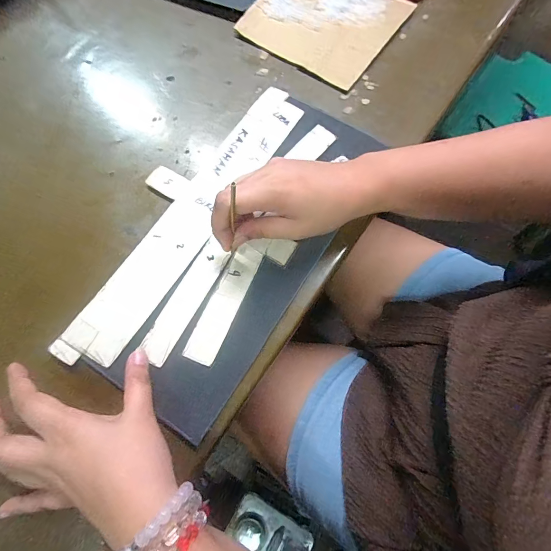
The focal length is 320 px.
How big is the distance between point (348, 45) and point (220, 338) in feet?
1.178

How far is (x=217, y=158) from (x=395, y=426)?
0.315 metres

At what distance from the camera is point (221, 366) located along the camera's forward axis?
0.259 meters

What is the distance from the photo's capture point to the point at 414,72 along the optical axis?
0.374 metres

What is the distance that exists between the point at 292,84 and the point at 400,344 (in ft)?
1.022

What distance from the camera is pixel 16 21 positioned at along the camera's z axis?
390 mm

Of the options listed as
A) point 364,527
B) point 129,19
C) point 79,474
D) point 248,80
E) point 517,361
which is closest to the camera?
point 79,474

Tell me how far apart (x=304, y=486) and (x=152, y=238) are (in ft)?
1.008

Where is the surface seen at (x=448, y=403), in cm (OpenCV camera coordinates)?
(13.6, 10.2, 25.6)

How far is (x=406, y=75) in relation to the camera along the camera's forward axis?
37.0 centimetres

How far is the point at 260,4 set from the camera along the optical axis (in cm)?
39.1

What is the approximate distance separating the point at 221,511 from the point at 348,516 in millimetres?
411

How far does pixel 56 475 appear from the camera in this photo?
194 millimetres

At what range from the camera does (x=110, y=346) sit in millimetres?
261

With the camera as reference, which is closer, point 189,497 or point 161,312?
point 189,497

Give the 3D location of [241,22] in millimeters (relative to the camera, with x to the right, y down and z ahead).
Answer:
(-41, -297, 381)

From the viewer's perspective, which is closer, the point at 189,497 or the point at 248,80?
the point at 189,497

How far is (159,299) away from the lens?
10.85 inches

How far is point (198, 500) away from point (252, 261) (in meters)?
0.181

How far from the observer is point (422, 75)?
0.372 m

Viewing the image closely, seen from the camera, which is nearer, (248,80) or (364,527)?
(364,527)

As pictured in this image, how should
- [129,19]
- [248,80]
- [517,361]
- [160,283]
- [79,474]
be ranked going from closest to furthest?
1. [79,474]
2. [517,361]
3. [160,283]
4. [248,80]
5. [129,19]

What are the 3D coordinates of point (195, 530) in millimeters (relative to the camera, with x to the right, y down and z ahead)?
(-47, 148, 181)
